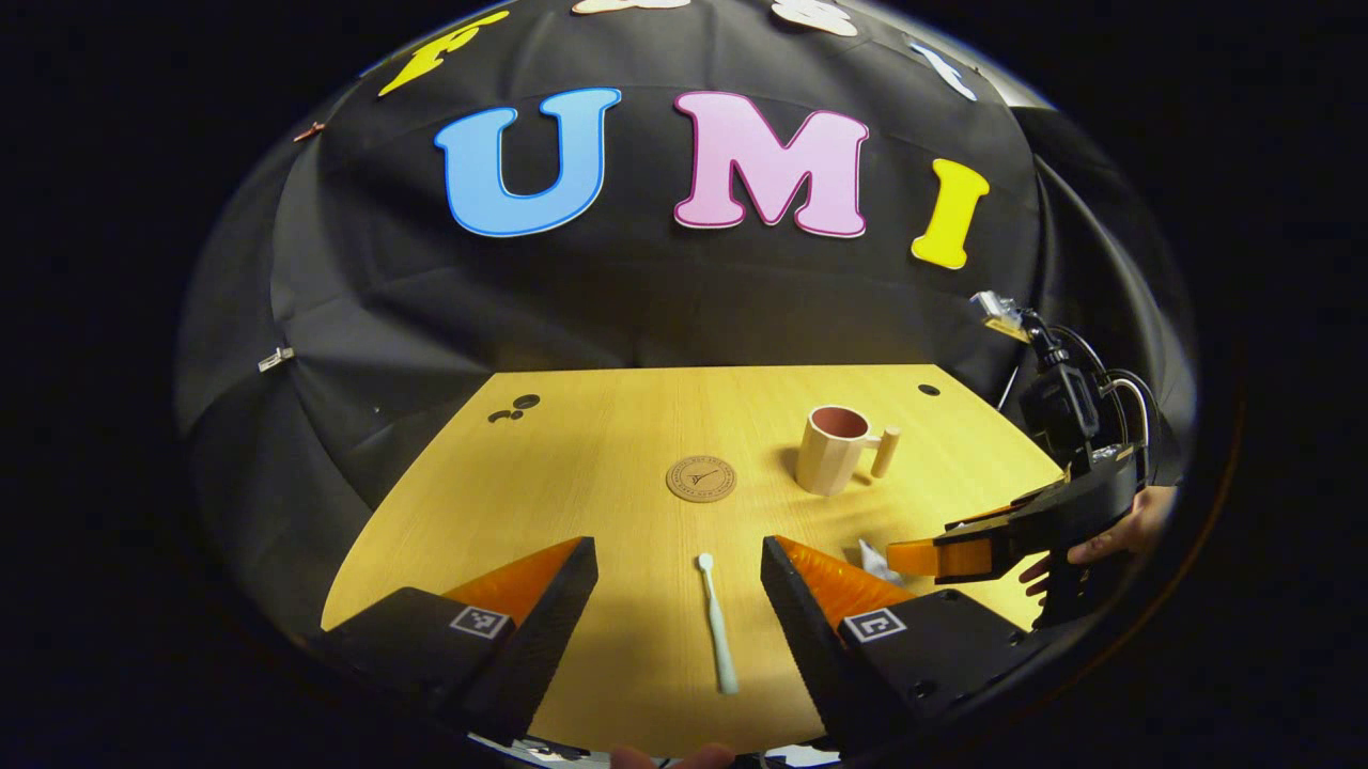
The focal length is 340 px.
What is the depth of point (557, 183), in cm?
42.5
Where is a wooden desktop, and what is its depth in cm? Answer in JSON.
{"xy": [597, 469], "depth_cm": 44.0}
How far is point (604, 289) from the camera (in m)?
0.589
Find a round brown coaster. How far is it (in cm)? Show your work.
Pixel: (700, 479)
Edges: (666, 479), (736, 479)
Size in the image = 736 - 666 = 70 px
Real size ≈ 9.0 cm
Depth = focal length * real size / size in the image = 340 * 9.0 / 70 = 43.7 cm
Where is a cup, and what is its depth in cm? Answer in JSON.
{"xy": [834, 449], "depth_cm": 34.6}
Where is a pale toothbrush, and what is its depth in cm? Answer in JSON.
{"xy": [717, 621], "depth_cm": 23.6}
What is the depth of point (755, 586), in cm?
27.4
